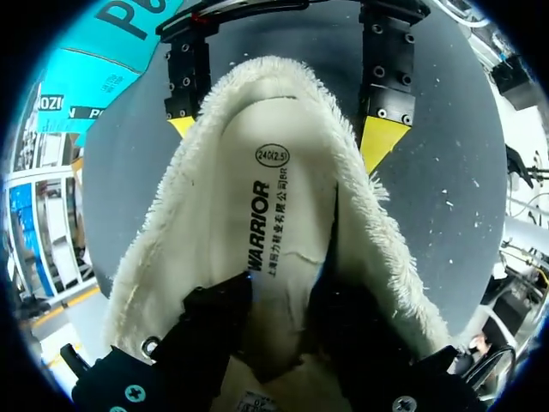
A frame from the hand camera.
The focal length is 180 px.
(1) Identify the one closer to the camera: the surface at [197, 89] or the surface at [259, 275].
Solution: surface at [197, 89]
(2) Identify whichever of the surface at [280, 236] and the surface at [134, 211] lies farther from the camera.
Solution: surface at [134, 211]
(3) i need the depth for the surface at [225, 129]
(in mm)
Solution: 91
